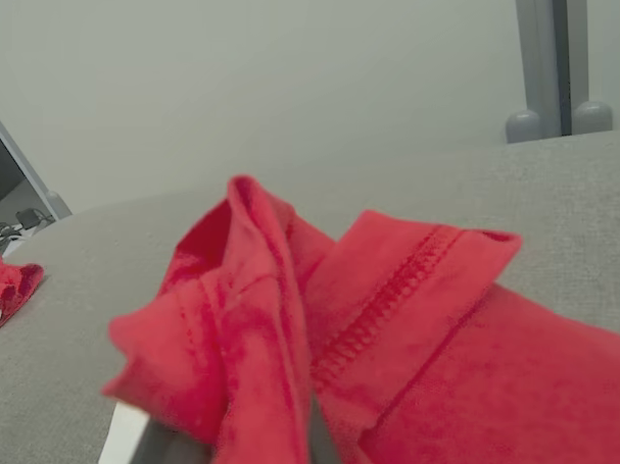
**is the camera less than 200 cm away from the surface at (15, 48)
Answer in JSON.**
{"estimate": true}

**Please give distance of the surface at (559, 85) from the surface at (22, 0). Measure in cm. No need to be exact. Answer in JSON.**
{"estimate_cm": 82}

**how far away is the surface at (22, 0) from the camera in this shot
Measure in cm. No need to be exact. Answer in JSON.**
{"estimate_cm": 81}

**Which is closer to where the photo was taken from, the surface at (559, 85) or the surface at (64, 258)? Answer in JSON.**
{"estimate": "surface at (64, 258)"}

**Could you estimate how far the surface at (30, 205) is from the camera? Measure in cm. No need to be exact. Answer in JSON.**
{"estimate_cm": 196}

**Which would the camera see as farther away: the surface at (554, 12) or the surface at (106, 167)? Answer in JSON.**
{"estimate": "surface at (106, 167)"}

